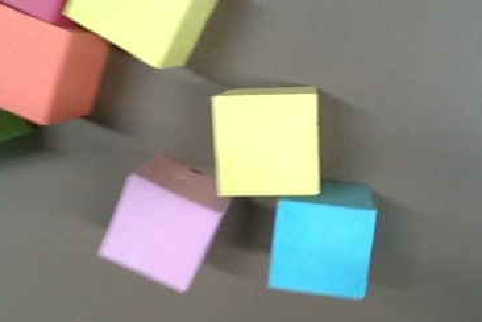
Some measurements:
- Seen through the front of a slide of this image, which side holds the orange block located at [36, 69], right or left?
1. right
2. left
- 2.
- Suppose the picture is spun 180°: on which side of the pink block located at [170, 210] does the light blue block located at [323, 240] land, left or right?
1. right
2. left
- 2.
- If this shot were displayed unmirrored, unlike a selfie preview, is the light blue block located at [323, 240] on the left or right of the orange block located at [36, 69]?
1. left
2. right
- 2.
